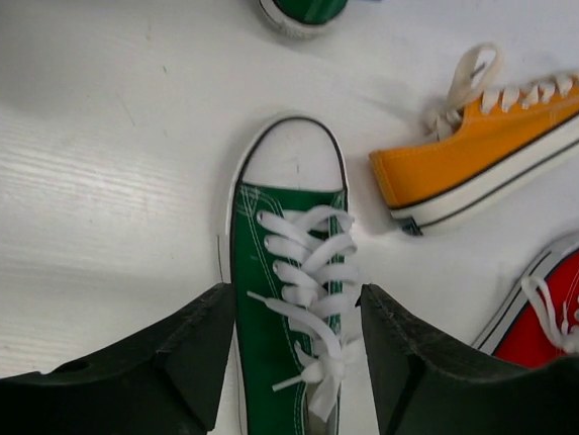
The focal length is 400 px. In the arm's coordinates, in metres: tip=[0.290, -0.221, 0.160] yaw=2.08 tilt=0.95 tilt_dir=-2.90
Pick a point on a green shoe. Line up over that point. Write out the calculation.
Green shoe: at (296, 17)
Spot straight below the gripper: (244, 276)
Error right in the image: about 0.034 m
Error up in the image: about 0.172 m
Image right, in the arm's axes = (cos(yaw), sin(yaw)) = (cos(2.08), sin(2.08)) = (-0.487, 0.873)
Image up, in the arm's axes = (-sin(yaw), cos(yaw)) = (-0.873, -0.487)
Move = error right * image right + error up * image up = 0.034 * (-0.487, 0.873) + 0.172 * (-0.873, -0.487) = (-0.167, -0.054) m
New position = tip + move = (0.290, -0.221) + (-0.167, -0.054) = (0.123, -0.275) m
Length of the move = sqrt((-0.167)^2 + (-0.054)^2) = 0.176 m
Lined up already (within 0.02 m)? 0.176 >= 0.02, so no
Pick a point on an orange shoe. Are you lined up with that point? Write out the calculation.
Orange shoe: at (498, 137)
Spot straight below the gripper: (244, 276)
Error right in the image: about 0.178 m
Error up in the image: about 0.098 m
Image right, in the arm's axes = (cos(yaw), sin(yaw)) = (cos(2.08), sin(2.08)) = (-0.487, 0.873)
Image up, in the arm's axes = (-sin(yaw), cos(yaw)) = (-0.873, -0.487)
Move = error right * image right + error up * image up = 0.178 * (-0.487, 0.873) + 0.098 * (-0.873, -0.487) = (-0.172, 0.108) m
New position = tip + move = (0.290, -0.221) + (-0.172, 0.108) = (0.118, -0.113) m
Length of the move = sqrt((-0.172)^2 + 0.108^2) = 0.203 m
Lined up (within 0.02 m)? 0.203 >= 0.02, so no
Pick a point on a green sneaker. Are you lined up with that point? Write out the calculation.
Green sneaker: at (285, 242)
Spot straight below the gripper: (244, 276)
Error right in the image: about 0.022 m
Error up in the image: about 0.021 m
Image right, in the arm's axes = (cos(yaw), sin(yaw)) = (cos(2.08), sin(2.08)) = (-0.487, 0.873)
Image up, in the arm's axes = (-sin(yaw), cos(yaw)) = (-0.873, -0.487)
Move = error right * image right + error up * image up = 0.022 * (-0.487, 0.873) + 0.021 * (-0.873, -0.487) = (-0.029, 0.009) m
New position = tip + move = (0.290, -0.221) + (-0.029, 0.009) = (0.261, -0.212) m
Length of the move = sqrt((-0.029)^2 + 0.009^2) = 0.030 m
Lined up (within 0.02 m)? 0.030 >= 0.02, so no
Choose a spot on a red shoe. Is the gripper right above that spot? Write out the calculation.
Red shoe: at (570, 303)
Spot straight below the gripper: (244, 276)
Error right in the image: about 0.283 m
Error up in the image: about -0.032 m
Image right, in the arm's axes = (cos(yaw), sin(yaw)) = (cos(2.08), sin(2.08)) = (-0.487, 0.873)
Image up, in the arm's axes = (-sin(yaw), cos(yaw)) = (-0.873, -0.487)
Move = error right * image right + error up * image up = 0.283 * (-0.487, 0.873) + (-0.032) * (-0.873, -0.487) = (-0.110, 0.263) m
New position = tip + move = (0.290, -0.221) + (-0.110, 0.263) = (0.180, 0.042) m
Length of the move = sqrt((-0.110)^2 + 0.263^2) = 0.285 m
Lined up (within 0.02 m)? 0.285 >= 0.02, so no
